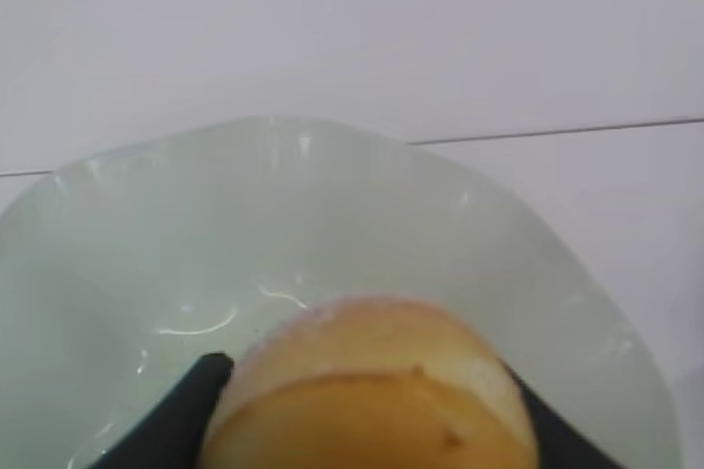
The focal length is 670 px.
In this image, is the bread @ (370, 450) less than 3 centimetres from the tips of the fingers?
no
